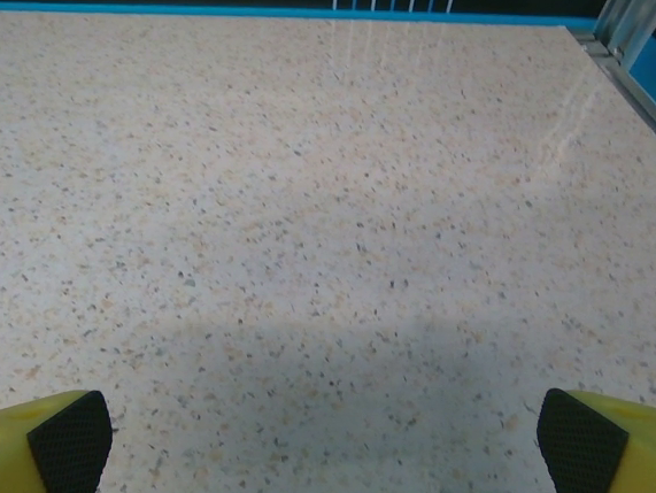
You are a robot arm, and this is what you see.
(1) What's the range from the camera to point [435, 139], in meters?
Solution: Close to 0.288 m.
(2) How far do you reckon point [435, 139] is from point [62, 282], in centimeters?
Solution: About 22.5 cm apart.
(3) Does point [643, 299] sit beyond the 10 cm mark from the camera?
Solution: Yep.
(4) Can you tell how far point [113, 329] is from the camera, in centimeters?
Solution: Estimated at 19.0 cm.
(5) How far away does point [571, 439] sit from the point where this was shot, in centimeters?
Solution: Approximately 8.3 cm.
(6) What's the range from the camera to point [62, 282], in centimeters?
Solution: Roughly 20.3 cm.
